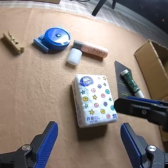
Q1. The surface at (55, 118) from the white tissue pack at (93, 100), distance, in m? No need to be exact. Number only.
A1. 0.06

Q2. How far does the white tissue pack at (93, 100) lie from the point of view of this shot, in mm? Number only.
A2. 168

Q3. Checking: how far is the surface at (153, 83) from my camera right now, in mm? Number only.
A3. 264

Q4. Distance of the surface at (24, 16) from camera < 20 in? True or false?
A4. true

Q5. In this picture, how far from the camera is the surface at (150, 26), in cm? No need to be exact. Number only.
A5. 61

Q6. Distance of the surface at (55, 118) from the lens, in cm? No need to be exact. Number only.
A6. 16

